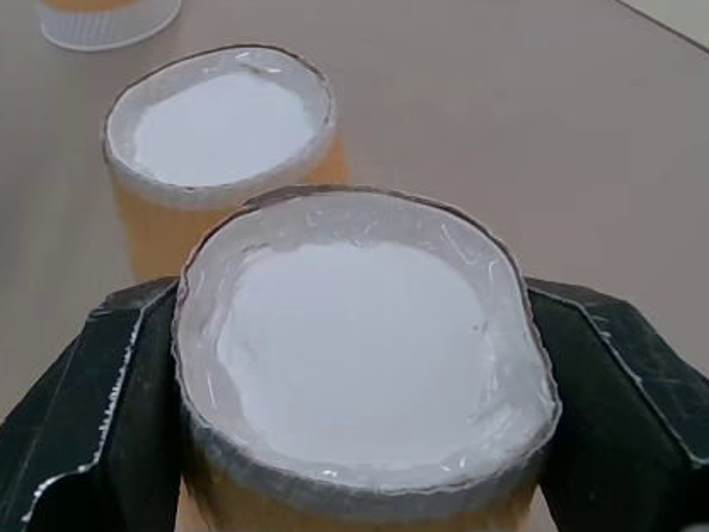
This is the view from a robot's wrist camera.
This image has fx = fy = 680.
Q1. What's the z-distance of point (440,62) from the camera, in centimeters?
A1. 30.9 cm

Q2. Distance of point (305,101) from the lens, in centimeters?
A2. 15.4 cm

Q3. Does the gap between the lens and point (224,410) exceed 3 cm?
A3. yes

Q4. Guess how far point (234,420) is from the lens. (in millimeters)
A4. 74 mm

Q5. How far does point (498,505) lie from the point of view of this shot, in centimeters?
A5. 7.2 cm

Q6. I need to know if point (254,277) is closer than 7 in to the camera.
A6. yes

